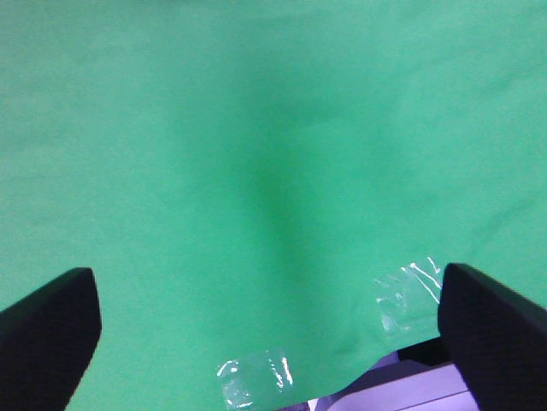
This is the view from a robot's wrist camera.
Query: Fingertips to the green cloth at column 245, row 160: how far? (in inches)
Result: 8.9
